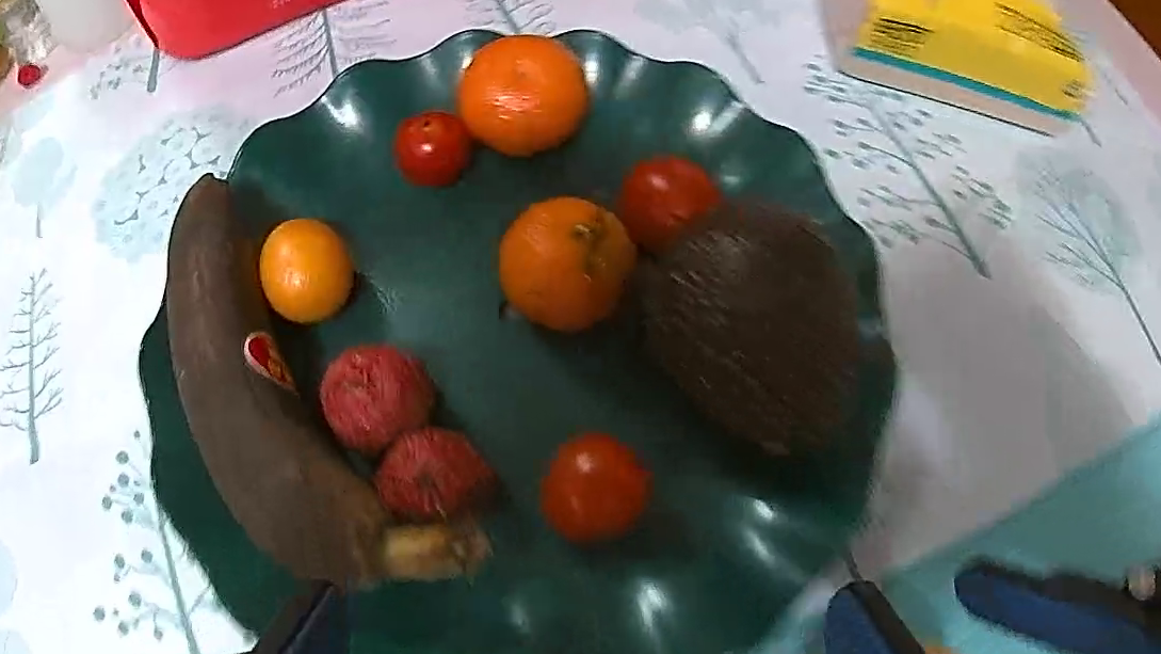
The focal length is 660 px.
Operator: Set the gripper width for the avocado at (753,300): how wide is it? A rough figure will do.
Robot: 6 cm
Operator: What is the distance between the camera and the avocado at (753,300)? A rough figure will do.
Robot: 15 cm
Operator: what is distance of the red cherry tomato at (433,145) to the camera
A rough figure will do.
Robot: 21 cm
